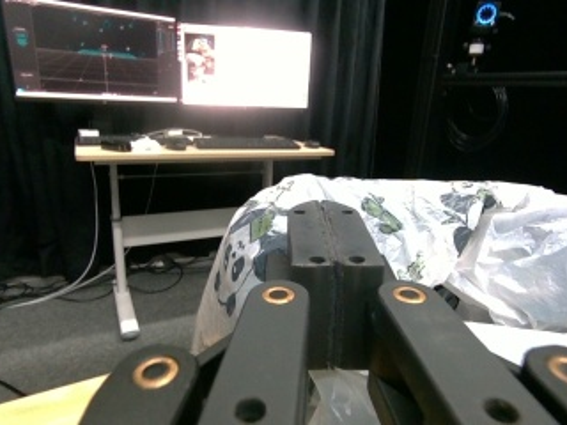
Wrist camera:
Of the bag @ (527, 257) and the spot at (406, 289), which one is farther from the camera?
the bag @ (527, 257)
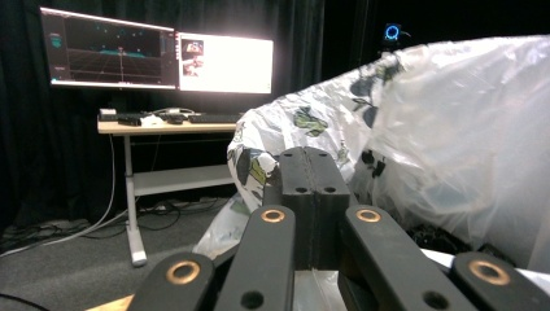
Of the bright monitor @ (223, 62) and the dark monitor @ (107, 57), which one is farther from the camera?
the bright monitor
